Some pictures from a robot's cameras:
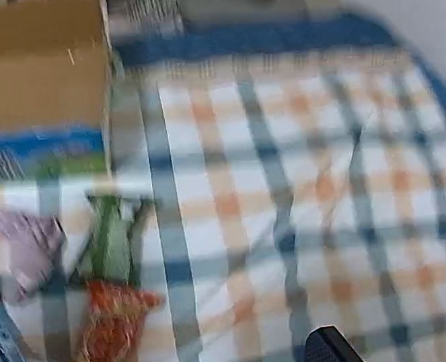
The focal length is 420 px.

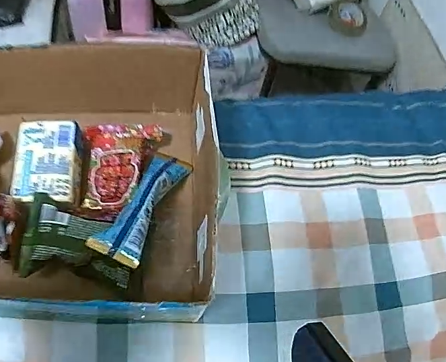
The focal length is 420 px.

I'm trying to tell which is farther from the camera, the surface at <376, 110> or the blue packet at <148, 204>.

The surface at <376, 110>

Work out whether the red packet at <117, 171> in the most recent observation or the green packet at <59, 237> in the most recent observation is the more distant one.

The red packet

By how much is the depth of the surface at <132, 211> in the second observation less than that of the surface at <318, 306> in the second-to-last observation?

17.9 centimeters

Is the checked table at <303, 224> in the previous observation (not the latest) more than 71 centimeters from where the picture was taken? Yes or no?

No

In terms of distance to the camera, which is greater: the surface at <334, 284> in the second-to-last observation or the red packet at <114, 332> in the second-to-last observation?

The surface at <334, 284> in the second-to-last observation

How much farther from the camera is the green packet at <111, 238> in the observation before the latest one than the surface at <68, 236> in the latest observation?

14.3 centimeters

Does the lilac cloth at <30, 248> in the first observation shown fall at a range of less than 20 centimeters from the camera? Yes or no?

No

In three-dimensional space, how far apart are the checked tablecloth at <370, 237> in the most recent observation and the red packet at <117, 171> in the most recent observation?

27.5 centimeters

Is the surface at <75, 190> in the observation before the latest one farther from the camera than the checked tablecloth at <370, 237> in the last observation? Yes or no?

Yes

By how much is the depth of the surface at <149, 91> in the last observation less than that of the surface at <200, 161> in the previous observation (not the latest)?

13.5 centimeters

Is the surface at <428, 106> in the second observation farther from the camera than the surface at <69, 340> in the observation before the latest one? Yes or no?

Yes

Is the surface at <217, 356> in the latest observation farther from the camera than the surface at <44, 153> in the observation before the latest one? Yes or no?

No

